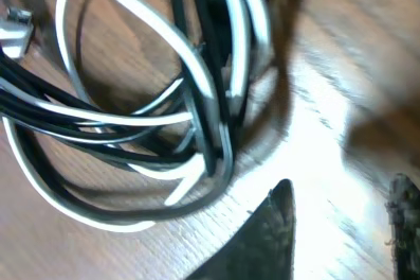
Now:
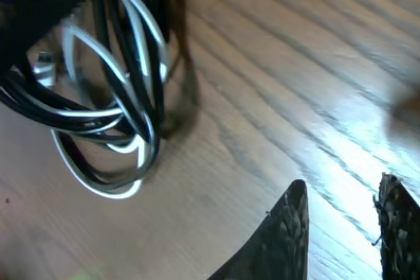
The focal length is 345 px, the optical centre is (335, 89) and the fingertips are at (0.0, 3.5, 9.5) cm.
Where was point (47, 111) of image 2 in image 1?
[20, 101]
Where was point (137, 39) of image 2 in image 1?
[232, 38]
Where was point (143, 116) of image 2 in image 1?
[223, 142]
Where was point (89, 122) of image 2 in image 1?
[92, 127]
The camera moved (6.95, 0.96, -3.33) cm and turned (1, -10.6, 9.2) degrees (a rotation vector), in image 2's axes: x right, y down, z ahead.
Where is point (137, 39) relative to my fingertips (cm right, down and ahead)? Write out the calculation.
In image 1: (232, 38)
Lens distortion: small
Without the rotation = (232, 38) rotated by (-1, 10.6, -9.2) degrees = (292, 57)
Parallax in x = 292 - 137 = 155 px
Pixels from centre = 292 - 335 = -43 px
Depth = (focal length * move right - pixels from centre * move ahead) / parallax = (345 * 6.95 - (-43) * (-3.33)) / 155 = (2397.75 - 143.19) / 155 = 2254.56 / 155 = 14.5 cm
Right of the camera = (x - centre x) * depth / focal length = (137 - 335) * 14.5 / 345 = -8.3 cm
Down from the camera = (y - centre y) * depth / focal length = (39 - 89) * 14.5 / 345 = -2.1 cm
From the fingertips = (right, down, depth) - fingertips = (-8.3, -2.1, 14.5) - (0.0, 3.5, 9.5) = (-8.3, -5.6, 5.0) cm
If I closed now, would that point be between the fingertips? no
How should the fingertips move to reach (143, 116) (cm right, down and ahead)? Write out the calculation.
In image 1: (223, 142)
Lens distortion: small
Without the rotation = (223, 142) rotated by (-1, 10.6, -9.2) degrees = (300, 158)
Parallax in x = 300 - 143 = 157 px
Pixels from centre = 300 - 335 = -35 px
Depth = (focal length * move right - pixels from centre * move ahead) / parallax = (345 * 6.95 - (-35) * (-3.33)) / 157 = (2397.75 - 116.55) / 157 = 2281.2 / 157 = 14.5 cm
Right of the camera = (x - centre x) * depth / focal length = (143 - 335) * 14.5 / 345 = -8.1 cm
Down from the camera = (y - centre y) * depth / focal length = (116 - 89) * 14.5 / 345 = 1.1 cm
From the fingertips = (right, down, depth) - fingertips = (-8.1, 1.1, 14.5) - (0.0, 3.5, 9.5) = (-8.1, -2.4, 5.0) cm
If I closed now, would that point be between the fingertips? no
